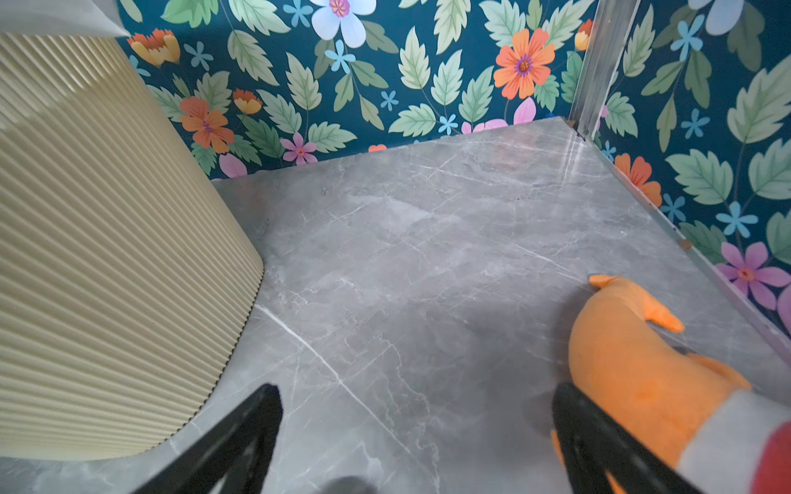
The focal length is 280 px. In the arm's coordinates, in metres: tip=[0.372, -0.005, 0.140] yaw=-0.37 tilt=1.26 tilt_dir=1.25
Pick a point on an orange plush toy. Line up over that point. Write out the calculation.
Orange plush toy: pixel (633, 368)
Spot straight below the gripper: (440, 467)
Error right in the picture ≈ 0.112 m
Error up in the picture ≈ 0.031 m
Picture right, in the arm's axes = (cos(yaw), sin(yaw)) = (cos(-0.37), sin(-0.37)) = (0.932, -0.362)
Picture up, in the arm's axes = (-sin(yaw), cos(yaw)) = (0.362, 0.932)
Move = error right · picture right + error up · picture up = 0.112 · (0.932, -0.362) + 0.031 · (0.362, 0.932) = (0.116, -0.012) m
Goal = tip + move = (0.372, -0.005) + (0.116, -0.012) = (0.488, -0.017) m
Length of the move = √(0.116² + (-0.012)²) = 0.117 m
Already lined up (within 0.02 m)? 0.117 ≥ 0.02, so no
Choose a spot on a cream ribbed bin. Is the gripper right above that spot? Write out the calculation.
Cream ribbed bin: pixel (106, 257)
Spot straight below the gripper: (440, 467)
Error right in the picture ≈ -0.177 m
Error up in the picture ≈ 0.074 m
Picture right, in the arm's axes = (cos(yaw), sin(yaw)) = (cos(-0.37), sin(-0.37)) = (0.932, -0.362)
Picture up, in the arm's axes = (-sin(yaw), cos(yaw)) = (0.362, 0.932)
Move = error right · picture right + error up · picture up = -0.177 · (0.932, -0.362) + 0.074 · (0.362, 0.932) = (-0.138, 0.133) m
Goal = tip + move = (0.372, -0.005) + (-0.138, 0.133) = (0.234, 0.128) m
Length of the move = √((-0.138)² + 0.133²) = 0.192 m
Lined up (within 0.02 m)? 0.192 ≥ 0.02, so no
